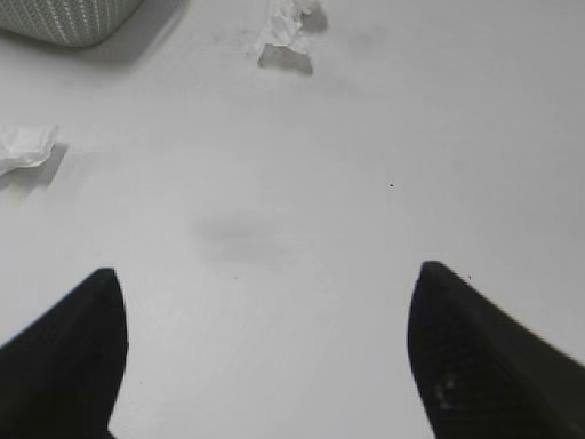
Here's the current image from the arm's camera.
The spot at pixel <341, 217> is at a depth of 37 cm.
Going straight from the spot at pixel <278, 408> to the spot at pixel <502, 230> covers 19 cm.
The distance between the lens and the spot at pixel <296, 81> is 44 cm.
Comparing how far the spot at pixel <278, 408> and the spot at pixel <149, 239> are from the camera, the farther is the spot at pixel <149, 239>.
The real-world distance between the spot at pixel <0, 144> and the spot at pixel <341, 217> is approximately 23 cm.
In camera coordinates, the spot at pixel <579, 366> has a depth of 8 cm.
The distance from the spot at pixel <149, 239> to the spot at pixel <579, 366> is 30 cm.
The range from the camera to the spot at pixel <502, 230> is 38 cm.
